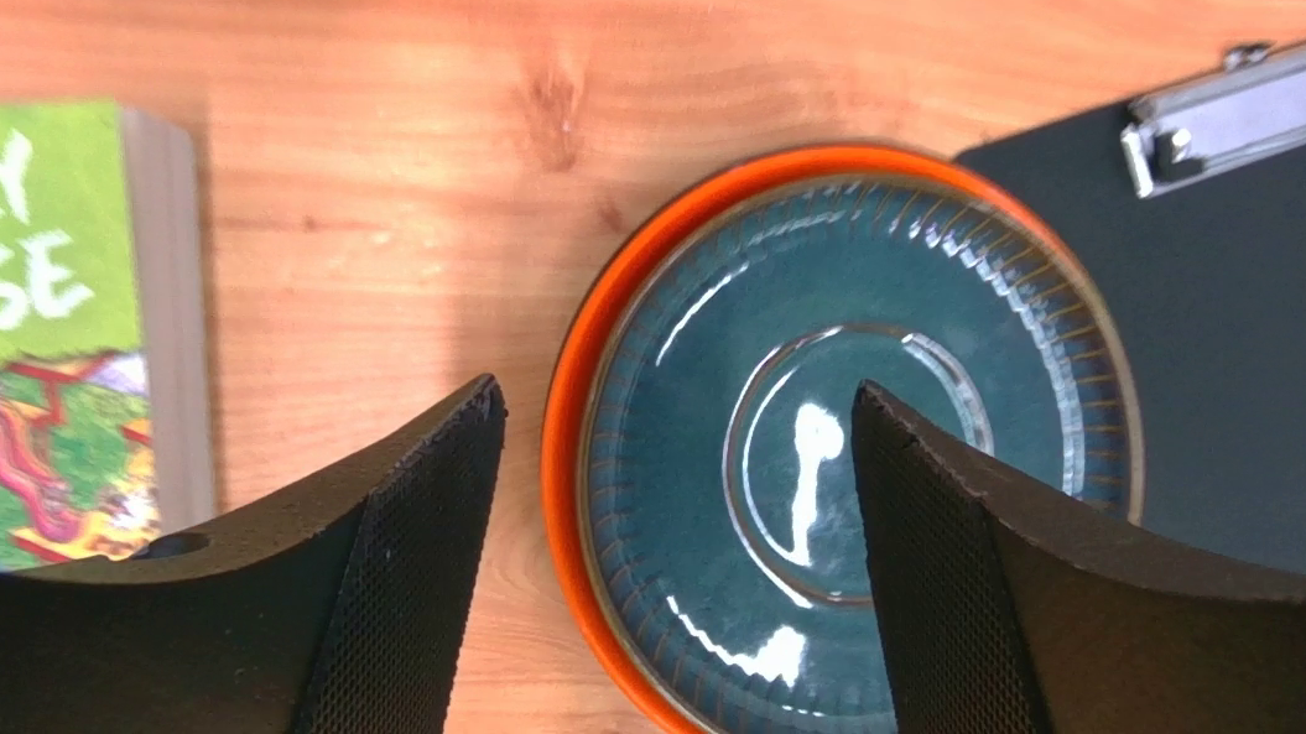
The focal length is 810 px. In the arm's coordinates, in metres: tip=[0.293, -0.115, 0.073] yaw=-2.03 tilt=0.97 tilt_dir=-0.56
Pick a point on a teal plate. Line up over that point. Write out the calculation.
Teal plate: at (863, 277)
Spot straight below the gripper: (652, 391)
Error right in the picture ≈ 0.051 m
Error up in the picture ≈ 0.028 m
Picture right, in the arm's axes = (cos(yaw), sin(yaw)) = (cos(-2.03), sin(-2.03)) = (-0.443, -0.896)
Picture up, in the arm's axes = (-sin(yaw), cos(yaw)) = (0.896, -0.443)
Move = error right × picture right + error up × picture up = 0.051 × (-0.443, -0.896) + 0.028 × (0.896, -0.443) = (0.002, -0.058) m
Target = tip + move = (0.293, -0.115) + (0.002, -0.058) = (0.295, -0.173) m
Length of the move = √(0.002² + (-0.058)²) = 0.058 m
Lined up already (within 0.02 m)? 0.058 ≥ 0.02, so no
